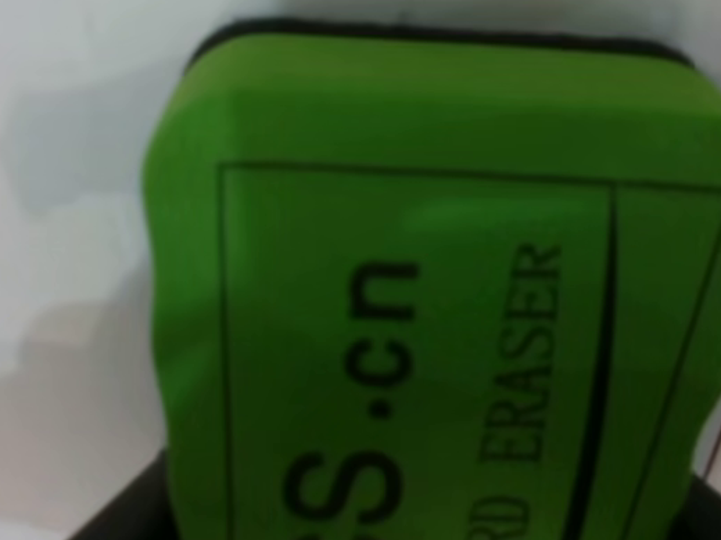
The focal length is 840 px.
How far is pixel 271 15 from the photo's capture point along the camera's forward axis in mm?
94

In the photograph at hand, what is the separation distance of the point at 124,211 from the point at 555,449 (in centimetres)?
5.9

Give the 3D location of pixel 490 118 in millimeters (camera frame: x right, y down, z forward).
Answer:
(12, -14, 76)

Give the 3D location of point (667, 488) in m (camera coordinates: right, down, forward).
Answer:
(0.034, 0.024, 0.094)

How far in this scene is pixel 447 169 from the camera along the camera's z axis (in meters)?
0.077

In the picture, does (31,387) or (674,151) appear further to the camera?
(31,387)

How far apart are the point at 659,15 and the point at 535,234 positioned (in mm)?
32

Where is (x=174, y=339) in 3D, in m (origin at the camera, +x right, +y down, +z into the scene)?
(-0.019, 0.007, 0.085)

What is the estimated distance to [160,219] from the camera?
0.079 metres

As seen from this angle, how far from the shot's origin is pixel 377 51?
0.272ft

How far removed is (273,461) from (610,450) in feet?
0.120

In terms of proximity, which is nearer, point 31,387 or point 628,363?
point 628,363

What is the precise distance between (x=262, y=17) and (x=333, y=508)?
0.055 m

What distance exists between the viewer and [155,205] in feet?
0.259

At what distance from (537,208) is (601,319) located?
1.4cm

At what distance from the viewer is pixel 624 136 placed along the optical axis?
0.250ft

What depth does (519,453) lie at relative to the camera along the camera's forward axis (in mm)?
91

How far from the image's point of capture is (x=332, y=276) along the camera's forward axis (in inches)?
3.23

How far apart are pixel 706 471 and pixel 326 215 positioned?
8.4 cm

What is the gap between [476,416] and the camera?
8.9 cm
